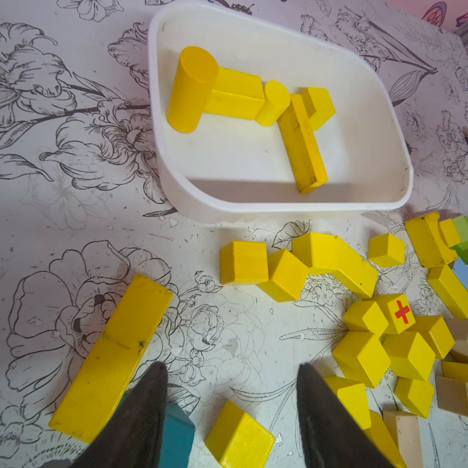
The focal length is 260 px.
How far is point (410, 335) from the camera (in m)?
0.25
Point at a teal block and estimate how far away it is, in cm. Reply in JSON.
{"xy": [178, 438], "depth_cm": 14.8}
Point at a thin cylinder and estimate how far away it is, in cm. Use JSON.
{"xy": [272, 103], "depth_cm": 25.6}
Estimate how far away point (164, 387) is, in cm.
9.0
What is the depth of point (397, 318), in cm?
24.8
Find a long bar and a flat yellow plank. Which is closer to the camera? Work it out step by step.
Long bar: at (302, 143), depth ≈ 26.4 cm
Flat yellow plank: at (115, 356), depth ≈ 16.4 cm
Depths: 16.4 < 26.4
Closer to the camera: flat yellow plank
